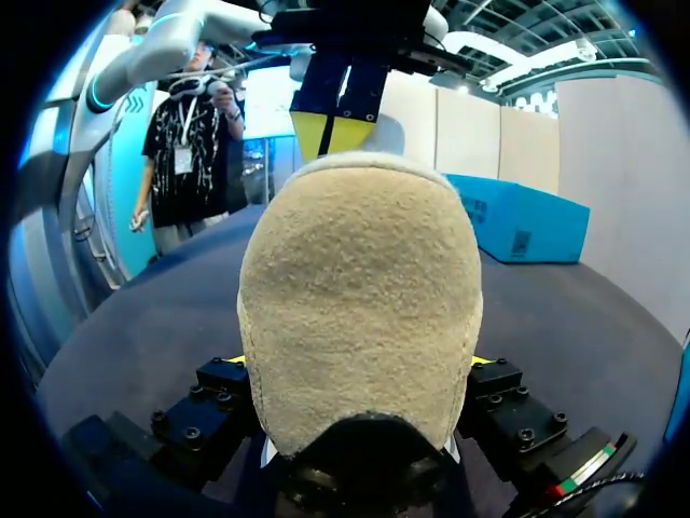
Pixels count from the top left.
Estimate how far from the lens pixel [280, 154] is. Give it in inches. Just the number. 77.0
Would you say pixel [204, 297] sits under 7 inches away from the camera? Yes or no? no
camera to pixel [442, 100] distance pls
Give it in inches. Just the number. 67.5
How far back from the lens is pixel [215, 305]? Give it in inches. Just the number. 8.1
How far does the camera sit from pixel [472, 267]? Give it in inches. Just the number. 2.4
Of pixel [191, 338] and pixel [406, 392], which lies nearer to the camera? pixel [406, 392]
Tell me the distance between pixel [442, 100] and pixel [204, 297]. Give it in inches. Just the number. 96.7
